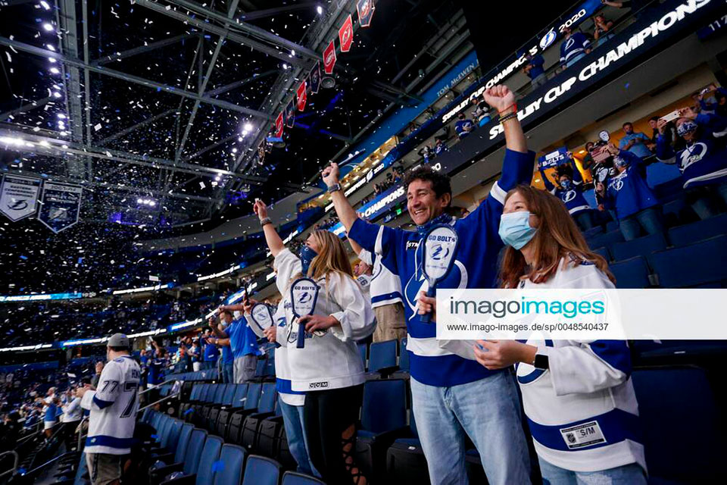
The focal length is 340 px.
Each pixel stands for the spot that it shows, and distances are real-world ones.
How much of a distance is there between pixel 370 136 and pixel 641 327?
1445cm

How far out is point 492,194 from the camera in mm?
1253

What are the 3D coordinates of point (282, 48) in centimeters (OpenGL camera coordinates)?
(-196, 467, -827)

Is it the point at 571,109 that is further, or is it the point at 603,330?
the point at 571,109

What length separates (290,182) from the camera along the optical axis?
675 inches

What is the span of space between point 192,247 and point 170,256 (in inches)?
82.9

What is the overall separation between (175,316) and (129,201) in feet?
54.8

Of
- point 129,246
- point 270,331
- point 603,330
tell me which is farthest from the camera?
point 129,246

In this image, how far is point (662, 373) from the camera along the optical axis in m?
1.24

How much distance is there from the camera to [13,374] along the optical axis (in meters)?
21.9

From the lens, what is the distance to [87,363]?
24594mm

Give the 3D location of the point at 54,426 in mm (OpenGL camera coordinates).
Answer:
(-7076, -4211, -7867)

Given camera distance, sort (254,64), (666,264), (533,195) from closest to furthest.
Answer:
(533,195) → (666,264) → (254,64)

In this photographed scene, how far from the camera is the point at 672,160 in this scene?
159 inches

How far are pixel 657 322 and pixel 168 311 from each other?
3237 cm

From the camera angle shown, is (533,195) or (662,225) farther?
(662,225)

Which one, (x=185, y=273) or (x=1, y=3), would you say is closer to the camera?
(x=1, y=3)

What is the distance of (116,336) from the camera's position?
3379 mm

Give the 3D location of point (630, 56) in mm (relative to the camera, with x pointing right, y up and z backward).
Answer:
(3981, 2773, -5117)

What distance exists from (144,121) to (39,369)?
940 inches

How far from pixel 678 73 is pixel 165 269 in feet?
102

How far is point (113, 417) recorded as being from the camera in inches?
121

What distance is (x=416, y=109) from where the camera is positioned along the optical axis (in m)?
12.7
